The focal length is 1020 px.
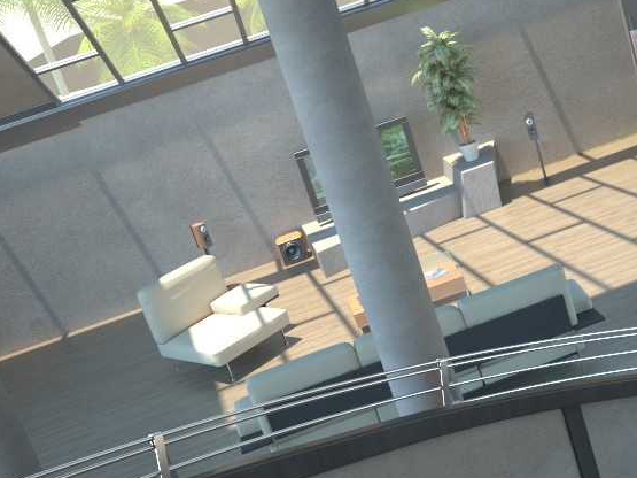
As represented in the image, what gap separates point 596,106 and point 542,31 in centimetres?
134

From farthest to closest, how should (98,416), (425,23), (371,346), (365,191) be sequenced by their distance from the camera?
(425,23)
(98,416)
(371,346)
(365,191)

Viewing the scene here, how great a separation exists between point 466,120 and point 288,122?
2460 millimetres

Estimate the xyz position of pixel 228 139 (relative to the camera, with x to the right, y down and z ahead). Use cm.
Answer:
(-118, -133, 1375)

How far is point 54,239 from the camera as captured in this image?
1385cm

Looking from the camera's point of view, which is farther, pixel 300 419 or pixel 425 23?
pixel 425 23

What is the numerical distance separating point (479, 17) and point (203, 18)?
13.7ft

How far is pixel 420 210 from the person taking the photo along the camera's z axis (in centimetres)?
1306

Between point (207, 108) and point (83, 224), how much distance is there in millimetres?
2250

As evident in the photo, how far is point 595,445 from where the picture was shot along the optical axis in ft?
14.2

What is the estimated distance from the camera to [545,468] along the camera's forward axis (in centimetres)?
408

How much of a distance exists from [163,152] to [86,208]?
1.25 metres

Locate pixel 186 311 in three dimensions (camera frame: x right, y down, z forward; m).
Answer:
(-1.42, 0.79, 11.25)

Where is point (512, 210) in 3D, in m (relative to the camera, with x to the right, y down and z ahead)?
(2.47, -0.36, 12.81)

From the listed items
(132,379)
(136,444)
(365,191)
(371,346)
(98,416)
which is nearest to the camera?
(136,444)

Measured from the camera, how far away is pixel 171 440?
433 centimetres

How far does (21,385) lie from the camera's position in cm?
1272

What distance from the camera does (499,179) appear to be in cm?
1425

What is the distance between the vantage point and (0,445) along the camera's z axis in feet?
18.1

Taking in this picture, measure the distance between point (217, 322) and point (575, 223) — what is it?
421 centimetres

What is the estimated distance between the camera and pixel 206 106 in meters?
13.6

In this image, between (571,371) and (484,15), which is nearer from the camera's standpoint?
(571,371)
